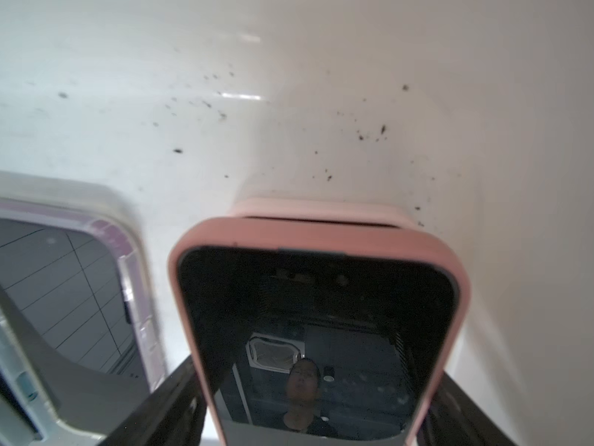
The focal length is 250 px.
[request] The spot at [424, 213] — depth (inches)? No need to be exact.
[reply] The depth is 4 in.
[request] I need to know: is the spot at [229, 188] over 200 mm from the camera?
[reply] Nope
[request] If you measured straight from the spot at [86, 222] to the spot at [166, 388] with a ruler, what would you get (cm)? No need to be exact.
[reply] 7 cm or so.
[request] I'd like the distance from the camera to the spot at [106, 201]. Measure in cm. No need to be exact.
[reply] 10 cm from the camera.
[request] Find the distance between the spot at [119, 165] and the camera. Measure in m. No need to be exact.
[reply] About 0.10 m from the camera.
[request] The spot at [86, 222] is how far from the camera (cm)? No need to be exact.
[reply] Around 10 cm.
